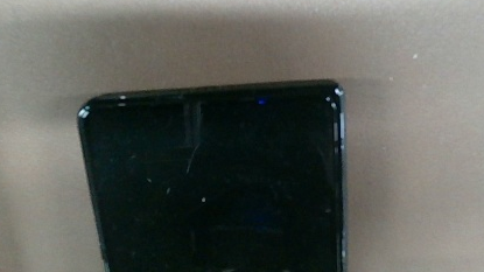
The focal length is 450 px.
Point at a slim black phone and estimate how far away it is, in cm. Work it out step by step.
Location: (218, 185)
Edge pixels: (105, 263), (344, 254)
Span in the image = √((344 - 105)² + (263 - 254)²) = 239 px
Real span ≈ 6.9 cm
Distance = focal length × real span / span in the image = 450 × 6.9 / 239 = 13.0 cm
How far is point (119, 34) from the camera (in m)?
0.124
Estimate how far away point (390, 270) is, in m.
0.147
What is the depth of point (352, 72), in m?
0.127
